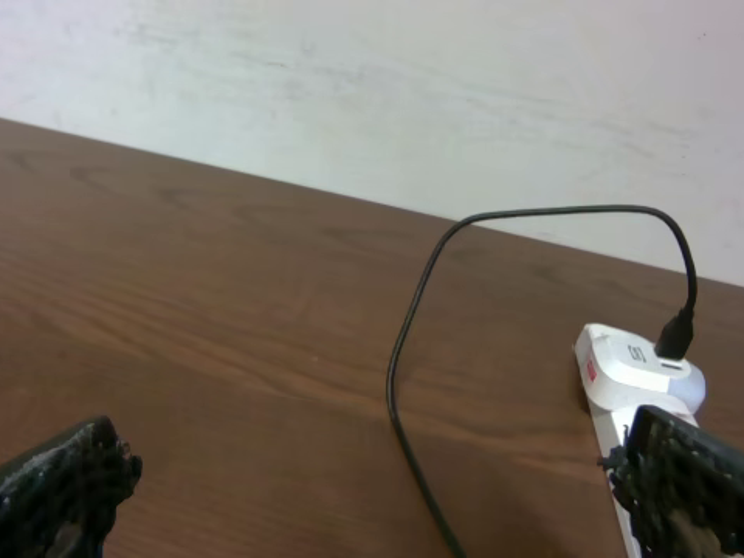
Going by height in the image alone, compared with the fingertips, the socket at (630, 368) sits higher.
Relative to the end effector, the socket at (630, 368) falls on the right.
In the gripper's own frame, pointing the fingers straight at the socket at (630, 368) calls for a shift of 6.7 inches right and 4.5 inches down.
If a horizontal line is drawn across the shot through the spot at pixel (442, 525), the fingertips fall above it.
